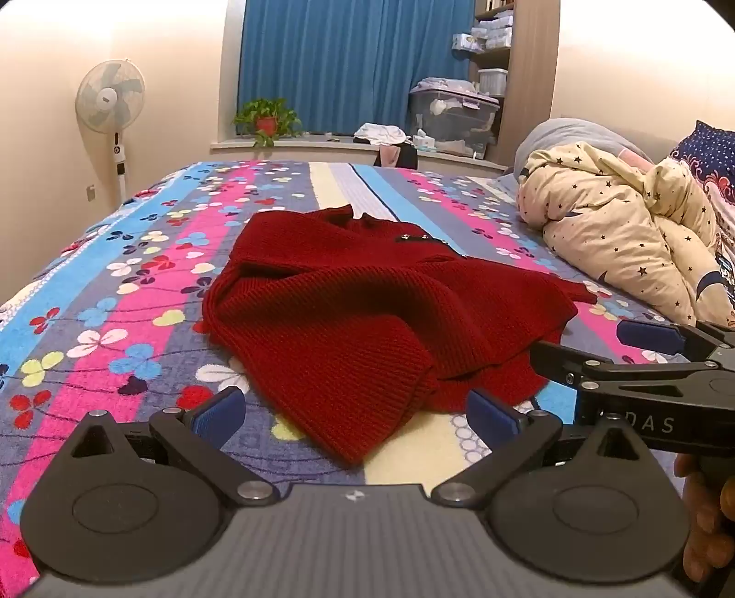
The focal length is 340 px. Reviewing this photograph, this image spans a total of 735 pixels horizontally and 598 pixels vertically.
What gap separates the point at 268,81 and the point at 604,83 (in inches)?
95.13

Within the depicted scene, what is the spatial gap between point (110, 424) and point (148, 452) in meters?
0.014

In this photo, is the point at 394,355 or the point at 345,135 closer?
the point at 394,355

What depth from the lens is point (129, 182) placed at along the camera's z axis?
5.716ft

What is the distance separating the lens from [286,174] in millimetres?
1265

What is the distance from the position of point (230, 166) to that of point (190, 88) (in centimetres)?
87.8

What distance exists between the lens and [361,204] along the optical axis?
96.2cm

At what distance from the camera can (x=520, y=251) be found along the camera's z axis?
82.4 centimetres

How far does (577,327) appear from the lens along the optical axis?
0.497 metres

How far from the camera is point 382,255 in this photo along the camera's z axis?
0.589 metres

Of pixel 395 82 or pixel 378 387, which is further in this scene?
pixel 395 82

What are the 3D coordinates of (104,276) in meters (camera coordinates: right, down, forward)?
(-0.445, -0.054, 0.478)

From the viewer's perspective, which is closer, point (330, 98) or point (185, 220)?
point (185, 220)

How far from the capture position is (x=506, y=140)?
2.084 metres

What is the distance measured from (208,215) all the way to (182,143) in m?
1.455

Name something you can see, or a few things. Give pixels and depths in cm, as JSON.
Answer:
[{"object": "flowered bedspread", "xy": [115, 295], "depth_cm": 43.6}, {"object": "red knit sweater", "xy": [368, 313], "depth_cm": 39.3}]

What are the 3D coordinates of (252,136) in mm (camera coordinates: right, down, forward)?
(-677, -1107, 1944)

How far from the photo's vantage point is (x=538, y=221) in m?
0.907
